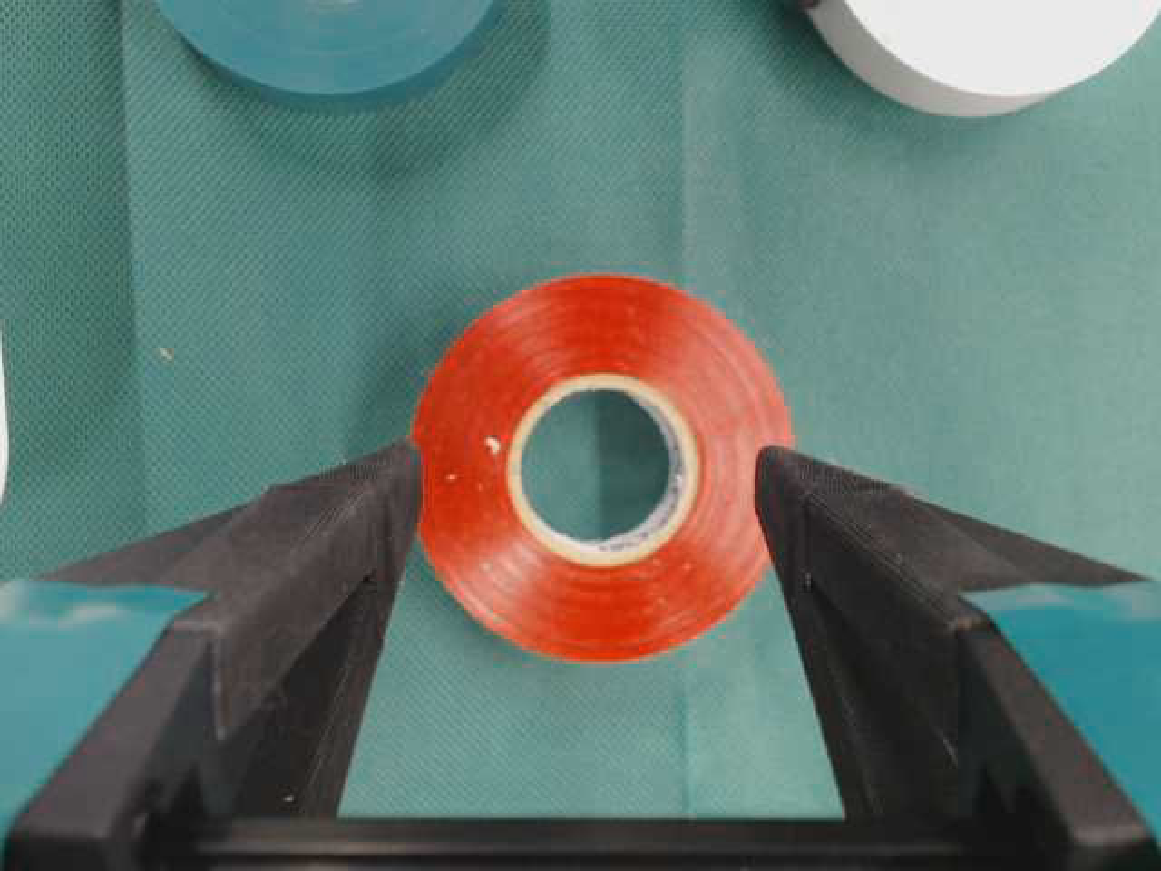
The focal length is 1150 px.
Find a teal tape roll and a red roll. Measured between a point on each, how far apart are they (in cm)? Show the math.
Teal tape roll: pixel (309, 53), depth ≈ 21.6 cm
Red roll: pixel (635, 594), depth ≈ 22.3 cm
Difference across the image ≈ 11.9 cm
Depth difference = 22.3 - 21.6 = 0.7 cm
Distance = √(difference across the image² + depth difference²) = √(11.9² + 0.7²) = 11.9 cm
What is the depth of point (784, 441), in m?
0.22
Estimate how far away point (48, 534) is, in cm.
22.9
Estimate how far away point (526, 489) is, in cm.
23.8
